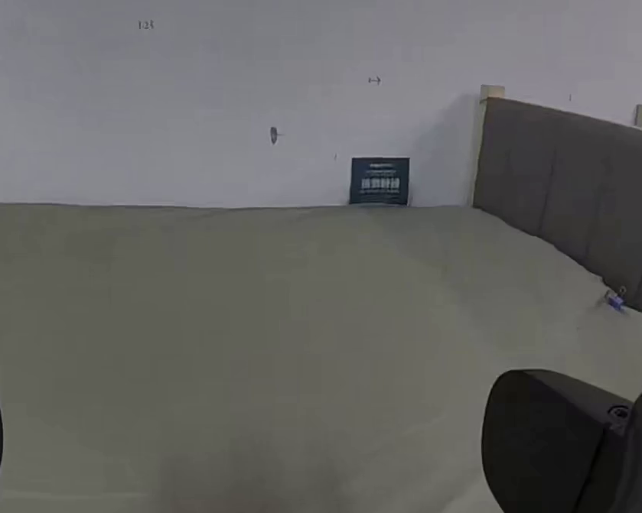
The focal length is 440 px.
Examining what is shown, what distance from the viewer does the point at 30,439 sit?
1.198 ft

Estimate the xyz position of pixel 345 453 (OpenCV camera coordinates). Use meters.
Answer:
(0.031, 0.208, 0.435)

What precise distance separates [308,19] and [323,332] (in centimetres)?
79.5

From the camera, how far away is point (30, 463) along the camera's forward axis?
0.340 meters

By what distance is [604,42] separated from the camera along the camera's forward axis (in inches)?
48.73

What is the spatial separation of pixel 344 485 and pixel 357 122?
0.949 metres

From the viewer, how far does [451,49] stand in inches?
43.90

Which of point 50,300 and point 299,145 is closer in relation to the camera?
point 50,300

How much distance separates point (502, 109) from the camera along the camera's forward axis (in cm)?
105.4

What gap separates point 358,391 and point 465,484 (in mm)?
175

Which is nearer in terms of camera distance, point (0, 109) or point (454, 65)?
point (0, 109)

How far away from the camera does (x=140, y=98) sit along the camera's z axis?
974 millimetres

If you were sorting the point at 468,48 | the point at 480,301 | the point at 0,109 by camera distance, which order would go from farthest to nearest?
the point at 468,48
the point at 0,109
the point at 480,301

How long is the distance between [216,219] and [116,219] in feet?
0.785

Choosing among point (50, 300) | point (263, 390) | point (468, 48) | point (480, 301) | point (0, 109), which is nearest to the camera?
point (263, 390)

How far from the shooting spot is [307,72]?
1.050 m

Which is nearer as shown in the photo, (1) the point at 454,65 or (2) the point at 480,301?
(2) the point at 480,301

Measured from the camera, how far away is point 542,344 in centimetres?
59.5

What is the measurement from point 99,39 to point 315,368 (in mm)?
921

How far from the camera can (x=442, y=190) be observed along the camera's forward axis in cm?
129.4

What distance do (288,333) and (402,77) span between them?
2.694ft

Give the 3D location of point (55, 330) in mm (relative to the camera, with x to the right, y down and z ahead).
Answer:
(-362, 121, 532)

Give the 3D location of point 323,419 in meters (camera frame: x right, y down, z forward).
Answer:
(0.007, 0.184, 0.478)
